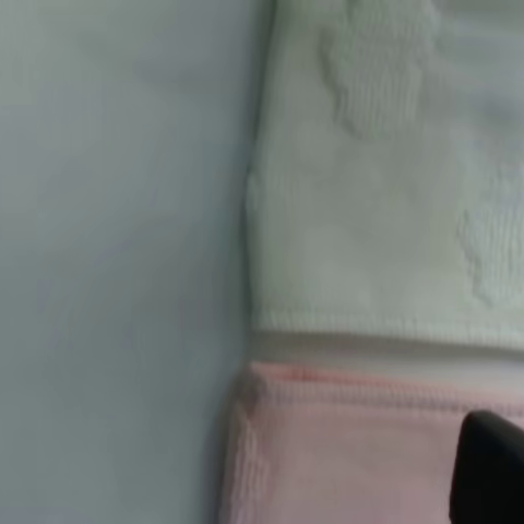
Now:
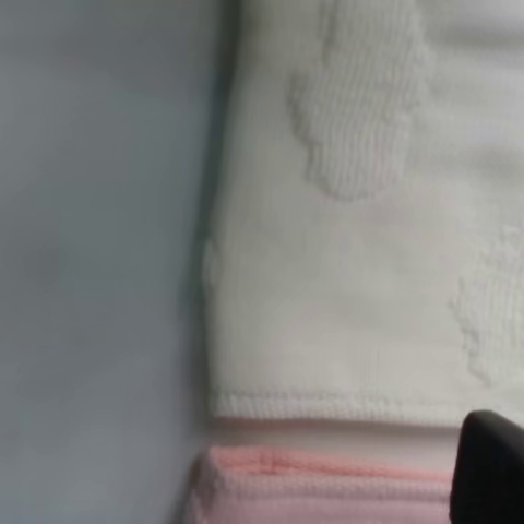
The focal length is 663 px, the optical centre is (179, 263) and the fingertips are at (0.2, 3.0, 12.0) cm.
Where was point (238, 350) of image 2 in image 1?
[277, 272]
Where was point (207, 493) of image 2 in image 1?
[250, 398]
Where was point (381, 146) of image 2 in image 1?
[397, 93]
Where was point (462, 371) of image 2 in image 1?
[467, 294]
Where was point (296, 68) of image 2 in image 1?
[325, 23]
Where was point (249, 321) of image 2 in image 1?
[286, 245]
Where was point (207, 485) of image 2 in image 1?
[250, 391]
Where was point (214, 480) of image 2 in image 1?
[257, 385]
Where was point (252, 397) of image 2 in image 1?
[289, 313]
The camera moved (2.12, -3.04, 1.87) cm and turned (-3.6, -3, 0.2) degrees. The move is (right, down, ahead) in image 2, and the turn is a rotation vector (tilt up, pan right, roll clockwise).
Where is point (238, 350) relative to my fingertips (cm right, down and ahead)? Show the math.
In image 1: (277, 272)
Lens distortion: small
Without the rotation = (277, 272) rotated by (3.6, 3, -0.2) degrees = (313, 230)
Shift in y = 230 - 350 = -120 px
Pixels from centre = 230 - 263 = -33 px
Depth = (focal length × move down - pixels from centre × move ahead) / shift = (663 × (-3.04) - (-33) × 1.87) / (-120) = (-2015.52 - (-61.71)) / (-120) = -1953.81 / (-120) = 16.3 cm
Right of the camera = (x - centre x) × depth / focal length = (238 - 179) × 16.3 / 663 = 1.5 cm
Down from the camera = (y - centre y) × depth / focal length = (350 - 263) × 16.3 / 663 = 2.1 cm
Offset = (right, down, depth) - fingertips = (1.5, 2.1, 16.3) - (0.2, 3.0, 12.0) = (1.3, -0.9, 4.3) cm
Would the fingertips close on that exact spot? no
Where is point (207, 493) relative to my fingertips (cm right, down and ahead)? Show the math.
In image 1: (250, 398)
Lens distortion: small
Without the rotation = (250, 398) rotated by (3.6, 3, -0.2) degrees = (285, 356)
Shift in y = 356 - 493 = -137 px
Pixels from centre = 356 - 263 = 93 px
Depth = (focal length × move down - pixels from centre × move ahead) / shift = (663 × (-3.04) - 93 × 1.87) / (-137) = (-2015.52 - 173.91) / (-137) = -2189.43 / (-137) = 16.0 cm
Right of the camera = (x - centre x) × depth / focal length = (207 - 179) × 16.0 / 663 = 0.7 cm
Down from the camera = (y - centre y) × depth / focal length = (493 - 263) × 16.0 / 663 = 5.6 cm
Offset = (right, down, depth) - fingertips = (0.7, 5.6, 16.0) - (0.2, 3.0, 12.0) = (0.5, 2.6, 4.0) cm
Would the fingertips close on that exact spot? no
